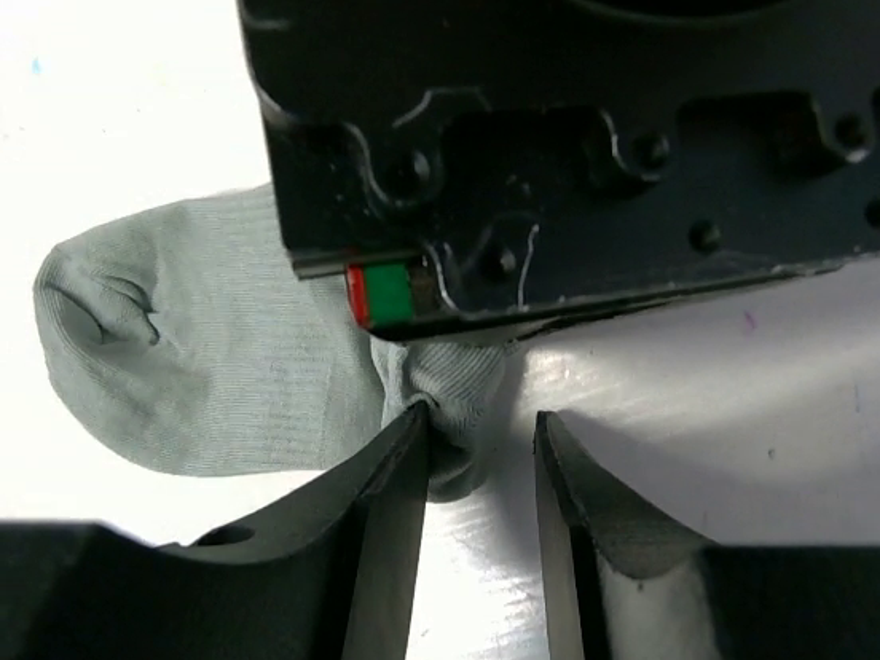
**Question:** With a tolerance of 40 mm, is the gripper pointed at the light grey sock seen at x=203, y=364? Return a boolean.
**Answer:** false

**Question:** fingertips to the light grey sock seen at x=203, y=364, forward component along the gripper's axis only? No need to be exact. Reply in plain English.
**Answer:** 28 mm or so.

